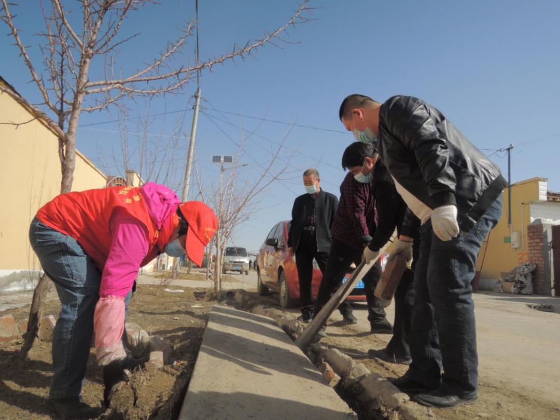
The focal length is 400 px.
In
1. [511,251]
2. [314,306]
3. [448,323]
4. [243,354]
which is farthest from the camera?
[511,251]

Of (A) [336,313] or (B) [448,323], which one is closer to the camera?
(B) [448,323]

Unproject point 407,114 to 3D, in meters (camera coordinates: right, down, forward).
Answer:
(0.64, -0.48, 2.03)

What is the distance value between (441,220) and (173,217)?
1.41 meters

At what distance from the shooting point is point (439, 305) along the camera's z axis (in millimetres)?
1938

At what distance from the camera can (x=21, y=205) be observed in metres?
6.63

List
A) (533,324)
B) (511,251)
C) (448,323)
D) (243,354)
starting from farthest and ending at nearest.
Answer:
(511,251), (533,324), (243,354), (448,323)

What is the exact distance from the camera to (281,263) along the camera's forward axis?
6.48m

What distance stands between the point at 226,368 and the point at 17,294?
5.41 meters

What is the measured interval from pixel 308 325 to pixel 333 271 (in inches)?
32.1

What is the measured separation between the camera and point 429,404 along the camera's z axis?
1.85 meters

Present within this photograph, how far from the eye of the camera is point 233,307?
255 inches

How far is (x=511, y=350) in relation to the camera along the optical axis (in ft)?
12.2

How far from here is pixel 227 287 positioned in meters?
10.1

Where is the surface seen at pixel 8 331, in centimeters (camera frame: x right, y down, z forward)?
(-208, 93, 308)

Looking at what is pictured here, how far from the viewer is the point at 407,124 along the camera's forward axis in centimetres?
201

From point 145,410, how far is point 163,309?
3.30 metres

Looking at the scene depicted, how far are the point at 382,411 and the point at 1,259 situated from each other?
6472 mm

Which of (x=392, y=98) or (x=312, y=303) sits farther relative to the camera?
(x=312, y=303)

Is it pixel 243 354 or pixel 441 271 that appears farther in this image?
pixel 243 354

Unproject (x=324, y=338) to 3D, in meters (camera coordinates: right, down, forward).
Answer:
(0.42, 1.21, 3.79)

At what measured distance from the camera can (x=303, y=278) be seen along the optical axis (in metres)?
4.88

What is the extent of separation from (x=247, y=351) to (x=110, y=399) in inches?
36.0
